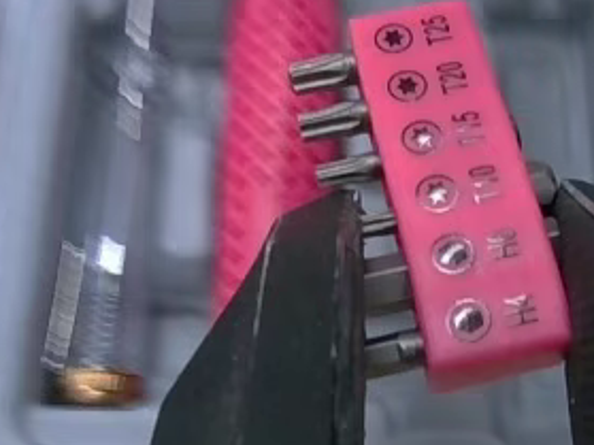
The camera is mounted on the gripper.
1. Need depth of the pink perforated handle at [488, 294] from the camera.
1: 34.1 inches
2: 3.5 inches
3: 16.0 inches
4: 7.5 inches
2
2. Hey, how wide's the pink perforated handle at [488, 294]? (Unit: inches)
0.6 inches.
